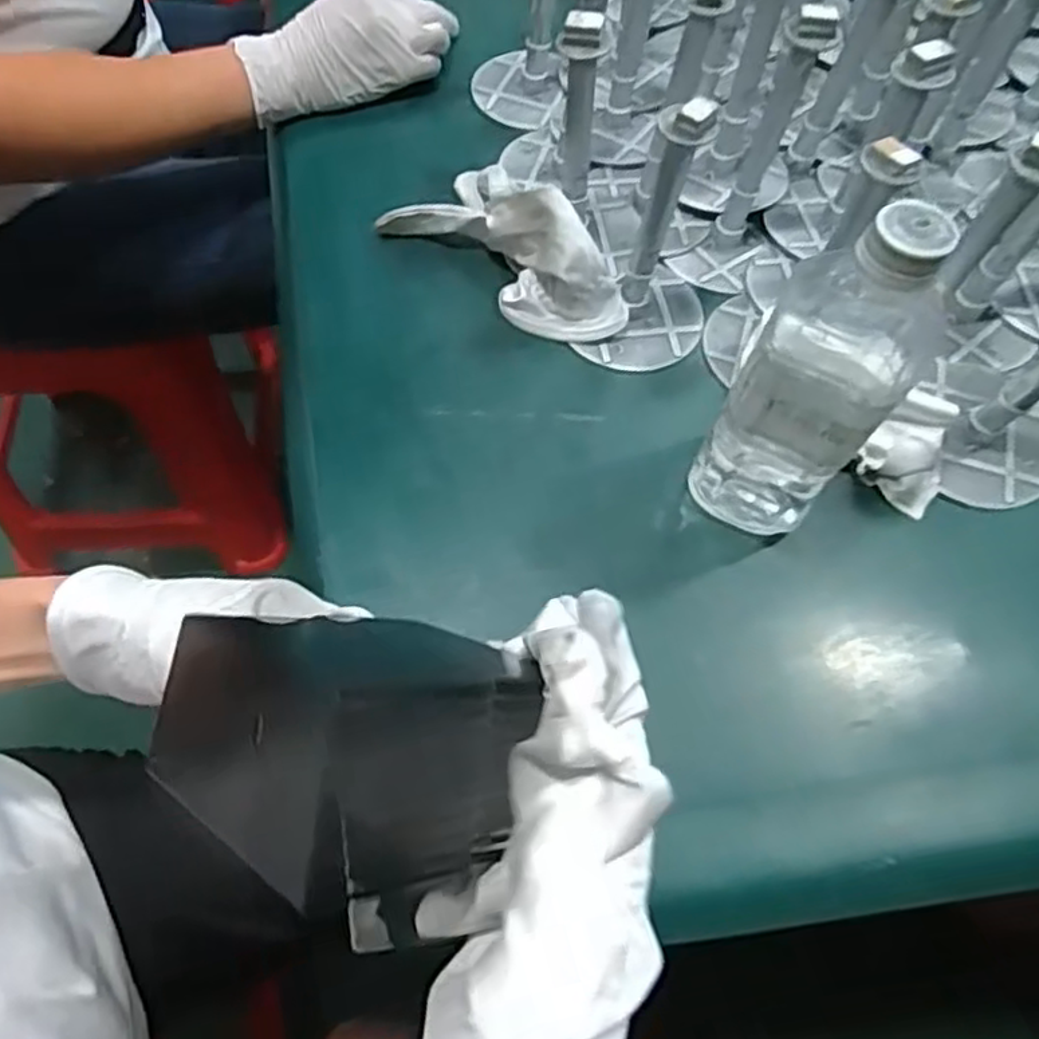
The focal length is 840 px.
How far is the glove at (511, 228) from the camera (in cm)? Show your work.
Opposite edges: (423, 204), (616, 335)
True span ≈ 15.0 cm
Span in the image = √((616 − 423)² + (335 − 204)²) = 233 px
Distance = focal length × true span ÷ span in the image = 840 × 15.0 ÷ 233 = 54.1 cm
